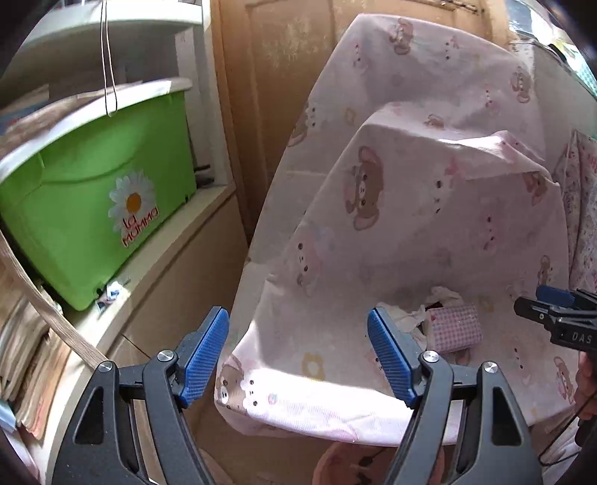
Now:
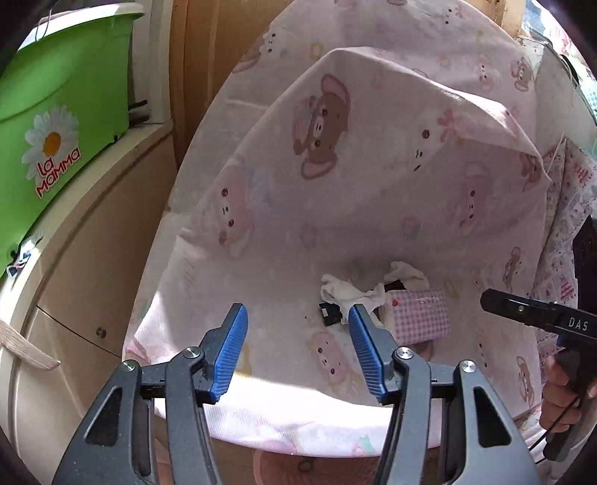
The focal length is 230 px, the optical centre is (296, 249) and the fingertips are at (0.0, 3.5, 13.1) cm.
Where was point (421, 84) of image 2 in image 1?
[430, 143]
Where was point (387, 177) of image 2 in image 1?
[418, 220]
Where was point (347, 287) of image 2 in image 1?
[396, 310]
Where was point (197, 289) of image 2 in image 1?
[282, 318]
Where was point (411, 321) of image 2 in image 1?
[447, 331]
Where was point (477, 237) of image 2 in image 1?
[502, 255]
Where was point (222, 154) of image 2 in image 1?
[291, 215]
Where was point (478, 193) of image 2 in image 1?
[494, 217]
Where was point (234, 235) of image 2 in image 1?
[308, 277]
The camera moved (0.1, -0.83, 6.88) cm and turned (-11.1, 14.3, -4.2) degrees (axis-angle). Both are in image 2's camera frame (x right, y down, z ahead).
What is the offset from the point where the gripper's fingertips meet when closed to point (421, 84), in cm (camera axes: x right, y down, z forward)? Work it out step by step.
In image 1: (430, 143)
Lens distortion: too large to triangulate
Estimated depth: about 12.4 cm
Right of the camera: about 9.7 cm
Down from the camera: about -12.8 cm
From the fingertips = (right, down, depth) - fingertips = (9.7, -12.8, 12.4) - (0.0, 3.5, 13.1) = (9.7, -16.3, -0.7) cm
If I closed now, would that point be between the fingertips? no
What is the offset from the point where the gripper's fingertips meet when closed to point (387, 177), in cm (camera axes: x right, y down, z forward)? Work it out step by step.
In image 1: (418, 220)
Lens distortion: too large to triangulate
Estimated depth: about 17.6 cm
Right of the camera: about 7.7 cm
Down from the camera: about -6.1 cm
From the fingertips = (right, down, depth) - fingertips = (7.7, -6.1, 17.6) - (0.0, 3.5, 13.1) = (7.7, -9.6, 4.5) cm
If I closed now, would that point be between the fingertips? no
